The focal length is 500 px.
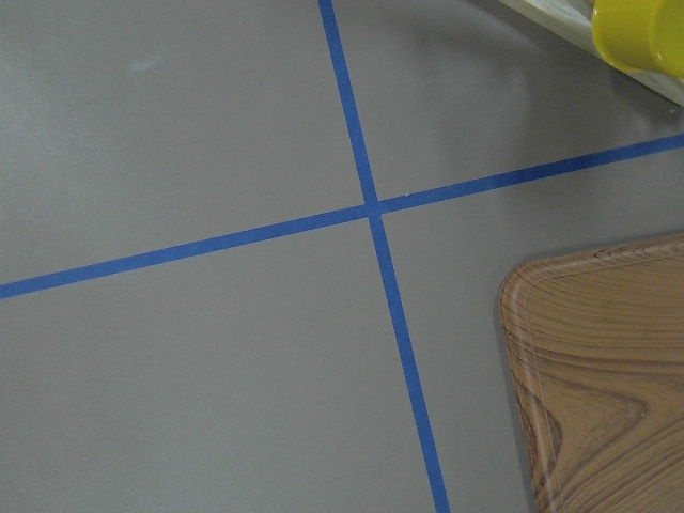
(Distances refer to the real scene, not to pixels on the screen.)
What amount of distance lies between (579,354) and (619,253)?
7.8 centimetres

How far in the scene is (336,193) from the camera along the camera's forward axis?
366 mm

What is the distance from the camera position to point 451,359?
0.363 metres

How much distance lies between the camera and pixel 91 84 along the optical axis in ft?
1.199

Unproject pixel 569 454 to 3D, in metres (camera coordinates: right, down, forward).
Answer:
(0.160, 0.138, 0.348)

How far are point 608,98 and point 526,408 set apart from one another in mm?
238

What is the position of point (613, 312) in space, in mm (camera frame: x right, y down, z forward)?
(193, 38, 352)

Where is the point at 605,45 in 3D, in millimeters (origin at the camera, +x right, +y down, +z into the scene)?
(179, -145, 335)

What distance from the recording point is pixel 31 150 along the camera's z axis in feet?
1.191

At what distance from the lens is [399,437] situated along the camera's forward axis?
1.183ft

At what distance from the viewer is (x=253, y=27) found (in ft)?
1.211

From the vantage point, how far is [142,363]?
0.359m

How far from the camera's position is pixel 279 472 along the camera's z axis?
14.10 inches

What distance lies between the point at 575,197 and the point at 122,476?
38.9 cm

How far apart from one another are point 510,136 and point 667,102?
123 mm

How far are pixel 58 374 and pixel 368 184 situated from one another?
264 mm

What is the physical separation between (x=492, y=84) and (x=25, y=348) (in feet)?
1.291

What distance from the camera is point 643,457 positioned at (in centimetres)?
34.8
